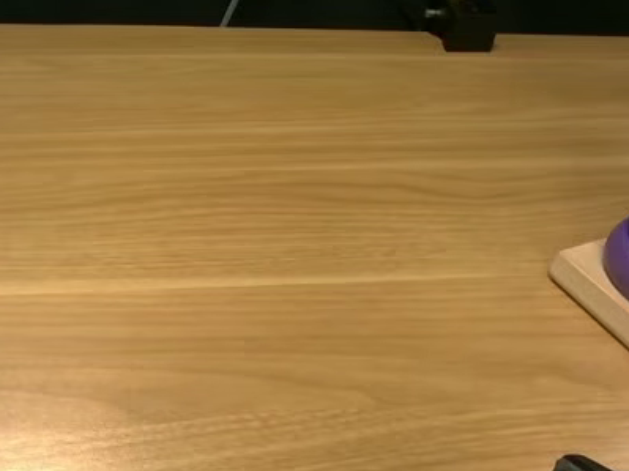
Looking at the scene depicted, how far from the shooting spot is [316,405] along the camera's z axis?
258 millimetres

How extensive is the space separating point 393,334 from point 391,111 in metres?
0.24

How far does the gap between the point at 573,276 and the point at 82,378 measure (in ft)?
0.81

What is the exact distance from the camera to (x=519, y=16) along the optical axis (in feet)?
2.38

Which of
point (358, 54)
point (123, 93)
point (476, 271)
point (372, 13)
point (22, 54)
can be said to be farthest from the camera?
point (372, 13)

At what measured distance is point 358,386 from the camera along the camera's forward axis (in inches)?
10.61

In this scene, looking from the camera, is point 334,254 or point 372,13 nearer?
point 334,254

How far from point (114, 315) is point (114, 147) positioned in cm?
15.7

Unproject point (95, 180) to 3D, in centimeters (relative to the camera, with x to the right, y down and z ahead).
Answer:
(-13.4, -3.4, 36.9)

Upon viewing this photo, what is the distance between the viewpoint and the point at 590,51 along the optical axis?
63.8 centimetres

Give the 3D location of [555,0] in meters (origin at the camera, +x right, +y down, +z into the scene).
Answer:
(0.264, -0.258, 0.728)

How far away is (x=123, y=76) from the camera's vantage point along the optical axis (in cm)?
48.6

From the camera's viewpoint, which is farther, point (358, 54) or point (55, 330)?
point (358, 54)

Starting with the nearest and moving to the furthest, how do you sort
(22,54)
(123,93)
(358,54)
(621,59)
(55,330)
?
(55,330) → (123,93) → (22,54) → (358,54) → (621,59)

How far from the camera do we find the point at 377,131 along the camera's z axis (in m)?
0.46

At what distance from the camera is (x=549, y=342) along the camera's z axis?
1.007 ft

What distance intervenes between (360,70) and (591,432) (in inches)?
14.27

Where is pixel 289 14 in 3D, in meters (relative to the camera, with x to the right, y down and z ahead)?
(-0.027, -0.226, 0.651)

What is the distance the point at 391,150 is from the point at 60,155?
22.1cm

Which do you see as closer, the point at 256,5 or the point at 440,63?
the point at 440,63

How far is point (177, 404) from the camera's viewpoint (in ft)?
0.81

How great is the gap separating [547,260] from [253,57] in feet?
1.01

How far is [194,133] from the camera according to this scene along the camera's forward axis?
1.404 feet
